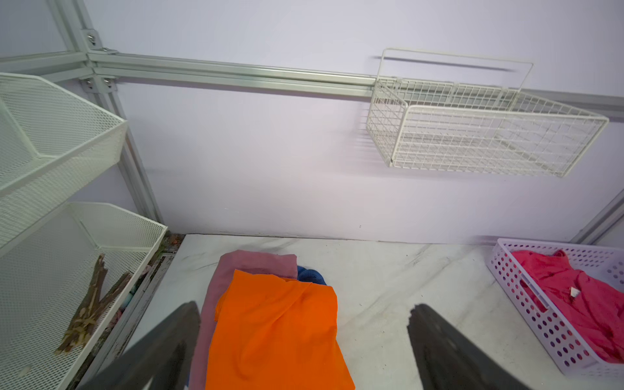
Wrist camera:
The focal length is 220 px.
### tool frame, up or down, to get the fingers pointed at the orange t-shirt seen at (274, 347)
It's down.

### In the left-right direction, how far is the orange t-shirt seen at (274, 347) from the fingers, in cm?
My estimate is 5.0 cm to the left.

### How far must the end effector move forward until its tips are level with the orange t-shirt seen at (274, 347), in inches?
5.2 in in the pointing direction.

